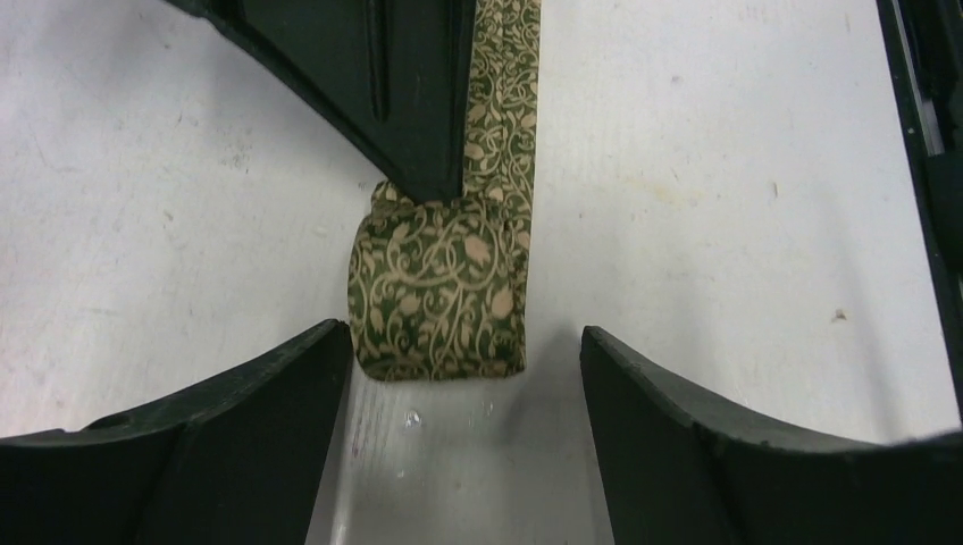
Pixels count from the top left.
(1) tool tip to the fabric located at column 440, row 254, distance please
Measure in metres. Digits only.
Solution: 0.028
